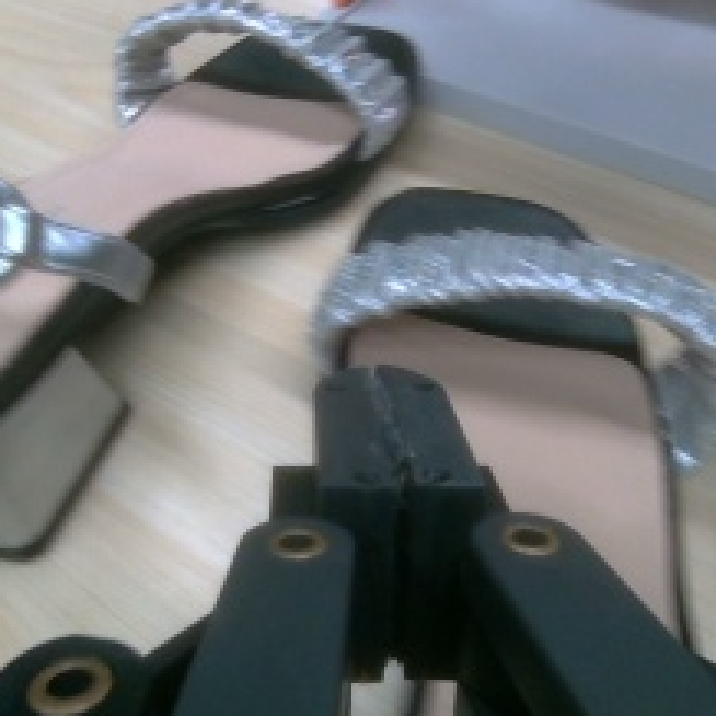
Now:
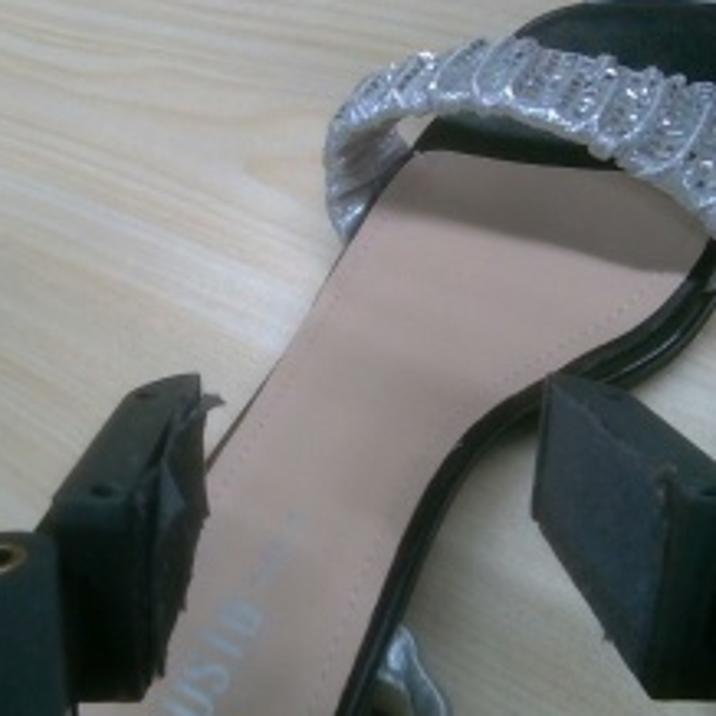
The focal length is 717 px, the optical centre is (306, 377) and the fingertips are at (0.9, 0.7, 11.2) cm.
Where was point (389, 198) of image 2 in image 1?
[161, 103]
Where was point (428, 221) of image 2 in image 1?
[187, 115]
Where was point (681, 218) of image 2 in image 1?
[349, 119]
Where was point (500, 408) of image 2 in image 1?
[213, 195]
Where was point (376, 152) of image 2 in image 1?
[154, 68]
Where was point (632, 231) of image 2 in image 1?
[318, 125]
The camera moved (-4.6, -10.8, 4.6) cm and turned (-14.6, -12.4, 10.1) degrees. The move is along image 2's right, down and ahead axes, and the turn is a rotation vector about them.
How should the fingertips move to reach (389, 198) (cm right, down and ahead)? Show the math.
In image 1: (161, 103)
Lens distortion: small
Without the rotation = (161, 103) rotated by (14.6, 12.4, -10.1) degrees = (241, -101)
Parallax in y = -101 − 198 = -299 px
Pixels from centre = -101 − 377 = -478 px
Depth = (focal length × move down − pixels from centre × move ahead) ÷ parallax = (717 × (-10.8) − (-478) × 4.6) ÷ (-299) = (-7743.6 − (-2198.8)) ÷ (-299) = -5544.8 ÷ (-299) = 18.5 cm
Right of the camera = (x − centre x) × depth ÷ focal length = (389 − 306) × 18.5 ÷ 717 = 2.1 cm
Down from the camera = (y − centre y) × depth ÷ focal length = (198 − 377) × 18.5 ÷ 717 = -4.6 cm
From the fingertips = (right, down, depth) − fingertips = (2.1, -4.6, 18.5) − (0.9, 0.7, 11.2) = (1.2, -5.3, 7.3) cm
Between the fingers? no
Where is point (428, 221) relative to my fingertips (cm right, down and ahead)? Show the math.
In image 1: (187, 115)
Lens distortion: small
Without the rotation = (187, 115) rotated by (14.6, 12.4, -10.1) degrees = (271, -95)
Parallax in y = -95 − 221 = -316 px
Pixels from centre = -95 − 377 = -472 px
Depth = (focal length × move down − pixels from centre × move ahead) ÷ parallax = (717 × (-10.8) − (-472) × 4.6) ÷ (-316) = (-7743.6 − (-2171.2)) ÷ (-316) = -5572.4 ÷ (-316) = 17.6 cm
Right of the camera = (x − centre x) × depth ÷ focal length = (428 − 306) × 17.6 ÷ 717 = 3.0 cm
Down from the camera = (y − centre y) × depth ÷ focal length = (221 − 377) × 17.6 ÷ 717 = -3.8 cm
From the fingertips = (right, down, depth) − fingertips = (3.0, -3.8, 17.6) − (0.9, 0.7, 11.2) = (2.1, -4.5, 6.4) cm
Between the fingers? no
